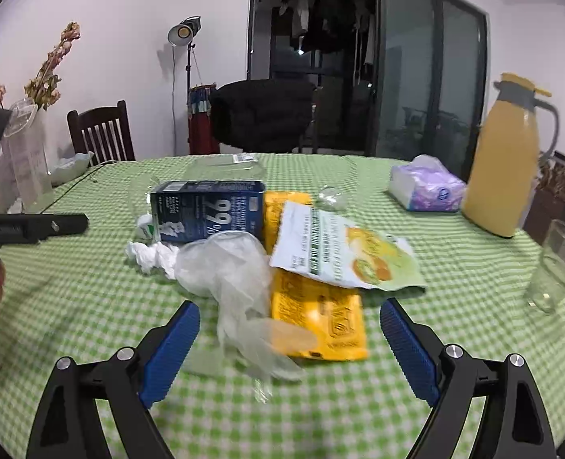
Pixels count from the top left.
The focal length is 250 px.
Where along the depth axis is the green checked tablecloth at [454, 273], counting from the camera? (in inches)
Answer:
About 10.0 in.
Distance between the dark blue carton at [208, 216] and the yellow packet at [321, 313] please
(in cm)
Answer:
About 15.7 cm.
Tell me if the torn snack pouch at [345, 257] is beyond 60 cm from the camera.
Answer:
No.
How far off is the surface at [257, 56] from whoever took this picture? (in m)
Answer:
About 2.791 m.
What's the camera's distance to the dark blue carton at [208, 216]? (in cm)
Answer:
About 26.7 cm.
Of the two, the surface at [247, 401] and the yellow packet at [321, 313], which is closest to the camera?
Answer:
The surface at [247, 401].
